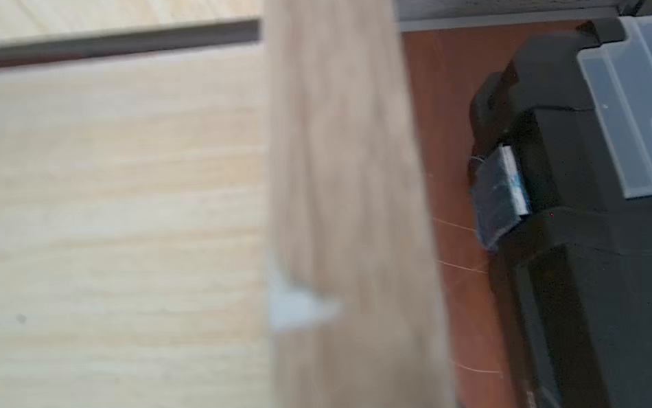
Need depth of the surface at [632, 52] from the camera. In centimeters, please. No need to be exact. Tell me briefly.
Approximately 23 cm.
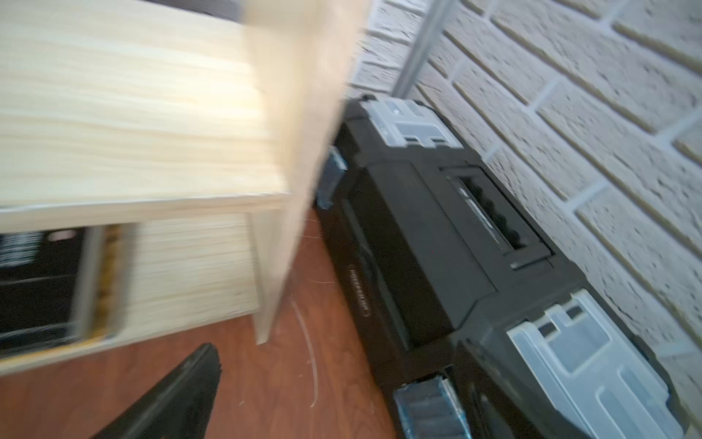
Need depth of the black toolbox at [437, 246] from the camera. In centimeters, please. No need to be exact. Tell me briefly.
Approximately 22 cm.
